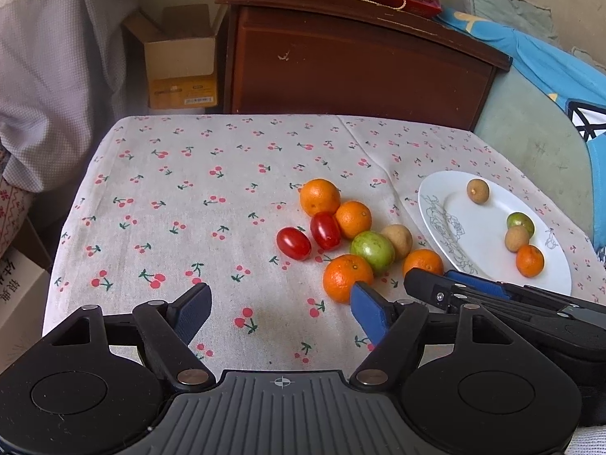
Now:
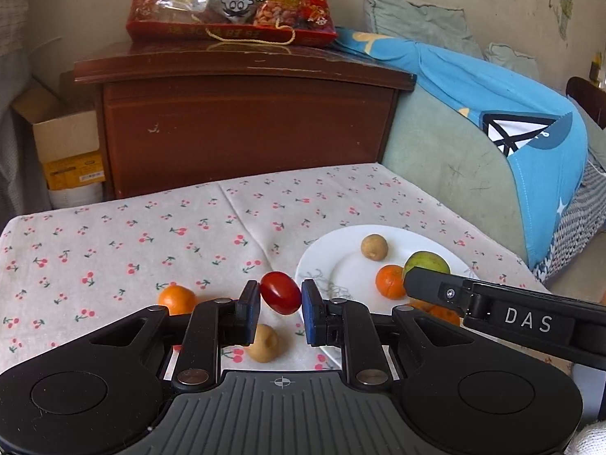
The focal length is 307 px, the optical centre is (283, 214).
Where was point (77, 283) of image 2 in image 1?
[203, 174]
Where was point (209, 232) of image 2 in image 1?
[334, 152]
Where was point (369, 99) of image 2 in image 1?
[472, 70]
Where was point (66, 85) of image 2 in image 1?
[169, 20]
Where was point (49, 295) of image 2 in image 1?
[171, 181]
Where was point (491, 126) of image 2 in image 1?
[575, 113]
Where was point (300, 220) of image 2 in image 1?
[413, 158]
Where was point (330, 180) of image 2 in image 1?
[433, 134]
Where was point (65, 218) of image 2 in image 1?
[186, 122]
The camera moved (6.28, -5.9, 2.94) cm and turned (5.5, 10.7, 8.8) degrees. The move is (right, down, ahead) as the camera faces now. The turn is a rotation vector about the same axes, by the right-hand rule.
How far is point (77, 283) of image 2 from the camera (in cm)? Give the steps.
Same point in image 1: (203, 174)
Lens distortion: too large to triangulate
Depth by eye ≈ 22.7 cm
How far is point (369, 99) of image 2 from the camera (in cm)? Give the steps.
Same point in image 1: (472, 70)
Lens distortion: too large to triangulate
Depth by eye ≈ 44.3 cm
